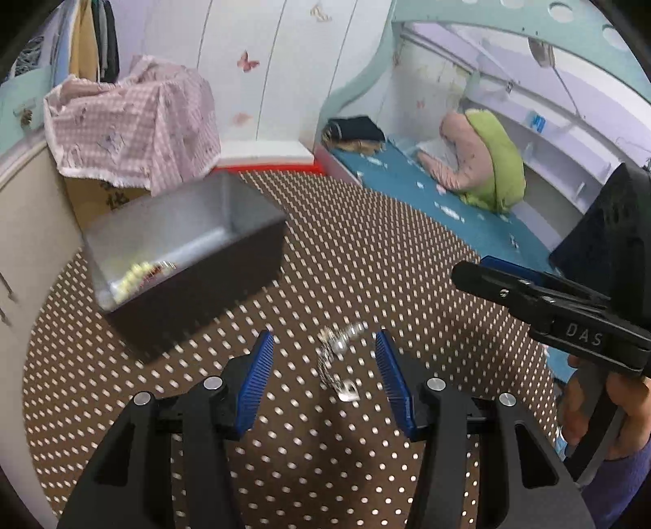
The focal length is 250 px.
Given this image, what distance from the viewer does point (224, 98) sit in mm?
1076

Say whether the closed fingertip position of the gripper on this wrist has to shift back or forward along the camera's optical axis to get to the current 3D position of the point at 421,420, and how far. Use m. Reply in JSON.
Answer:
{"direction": "back", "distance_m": 0.069}

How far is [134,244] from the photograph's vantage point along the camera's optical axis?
0.17 metres

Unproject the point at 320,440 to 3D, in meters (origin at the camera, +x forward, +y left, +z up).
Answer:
(0.135, 0.004, -0.105)

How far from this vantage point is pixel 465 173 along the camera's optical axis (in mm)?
1181

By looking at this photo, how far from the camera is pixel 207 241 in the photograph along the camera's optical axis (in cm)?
23.3

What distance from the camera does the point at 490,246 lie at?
97.2cm

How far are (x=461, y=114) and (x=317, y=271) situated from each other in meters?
1.62

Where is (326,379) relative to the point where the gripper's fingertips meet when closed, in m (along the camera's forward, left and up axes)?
(0.035, 0.000, -0.039)

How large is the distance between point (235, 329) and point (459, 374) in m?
0.19

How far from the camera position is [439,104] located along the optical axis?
148.9 centimetres

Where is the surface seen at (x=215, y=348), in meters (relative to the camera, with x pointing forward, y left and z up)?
(0.163, 0.080, -0.054)

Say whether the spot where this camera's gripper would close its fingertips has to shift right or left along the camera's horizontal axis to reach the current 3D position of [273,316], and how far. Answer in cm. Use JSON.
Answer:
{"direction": "left", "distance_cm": 4.2}

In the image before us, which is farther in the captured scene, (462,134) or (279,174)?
(462,134)

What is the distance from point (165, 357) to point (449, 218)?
1.16 metres

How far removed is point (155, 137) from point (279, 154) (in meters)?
0.78

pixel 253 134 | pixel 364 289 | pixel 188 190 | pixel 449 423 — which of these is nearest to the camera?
pixel 449 423

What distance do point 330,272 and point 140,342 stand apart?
17.3 centimetres

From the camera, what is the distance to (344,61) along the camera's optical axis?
3.662 feet

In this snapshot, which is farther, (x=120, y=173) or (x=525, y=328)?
(x=120, y=173)

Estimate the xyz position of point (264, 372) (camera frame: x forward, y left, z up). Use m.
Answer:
(0.097, 0.026, -0.041)

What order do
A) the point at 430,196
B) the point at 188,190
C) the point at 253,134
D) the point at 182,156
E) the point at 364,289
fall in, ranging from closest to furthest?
1. the point at 188,190
2. the point at 364,289
3. the point at 182,156
4. the point at 430,196
5. the point at 253,134

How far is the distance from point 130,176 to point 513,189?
5.829ft

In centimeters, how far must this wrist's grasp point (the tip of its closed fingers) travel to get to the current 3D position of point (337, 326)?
7.0

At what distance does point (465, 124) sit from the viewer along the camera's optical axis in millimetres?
1149

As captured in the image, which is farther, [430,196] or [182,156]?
[430,196]

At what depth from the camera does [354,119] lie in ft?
4.29
